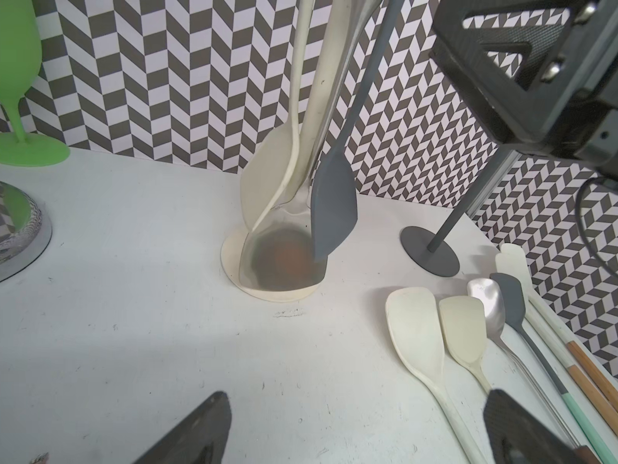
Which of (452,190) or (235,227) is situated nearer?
(235,227)

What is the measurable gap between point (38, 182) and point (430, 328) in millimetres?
528

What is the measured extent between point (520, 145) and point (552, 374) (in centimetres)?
42.5

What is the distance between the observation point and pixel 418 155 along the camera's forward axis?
1.960ft

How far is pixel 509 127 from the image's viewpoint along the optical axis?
0.445 ft

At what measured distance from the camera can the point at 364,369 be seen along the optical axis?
295mm

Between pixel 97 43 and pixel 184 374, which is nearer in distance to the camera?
pixel 184 374

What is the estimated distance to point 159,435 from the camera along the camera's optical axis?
0.21 m

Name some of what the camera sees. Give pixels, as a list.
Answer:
- cream hanging spatula (269, 173)
- clear-bladed turner (284, 257)

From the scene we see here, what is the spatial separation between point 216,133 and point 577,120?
459 millimetres

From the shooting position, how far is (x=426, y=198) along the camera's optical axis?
2.279ft

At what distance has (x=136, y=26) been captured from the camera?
36.7 centimetres

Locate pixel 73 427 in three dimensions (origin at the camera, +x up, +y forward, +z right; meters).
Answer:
(-0.135, 0.208, -0.172)

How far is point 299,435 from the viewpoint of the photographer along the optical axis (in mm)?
233

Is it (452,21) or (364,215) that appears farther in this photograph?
(364,215)

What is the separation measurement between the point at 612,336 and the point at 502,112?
2.269 feet

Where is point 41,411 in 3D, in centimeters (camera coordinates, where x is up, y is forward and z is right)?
(-12.4, 21.2, -19.5)

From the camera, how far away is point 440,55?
150 millimetres
